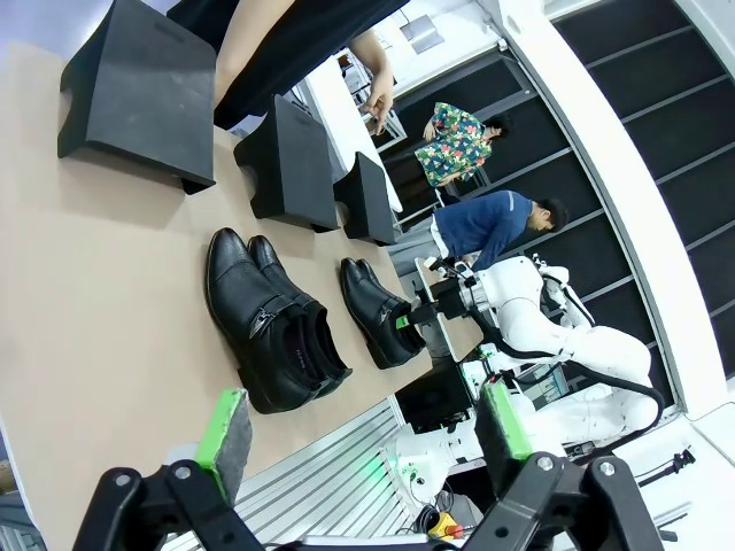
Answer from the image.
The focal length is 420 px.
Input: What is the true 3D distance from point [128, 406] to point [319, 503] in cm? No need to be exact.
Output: 52 cm.
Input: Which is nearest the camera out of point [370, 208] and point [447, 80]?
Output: Point [370, 208].
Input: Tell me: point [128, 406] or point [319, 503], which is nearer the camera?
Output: Point [128, 406].
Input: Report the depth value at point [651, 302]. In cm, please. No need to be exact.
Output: 388 cm.
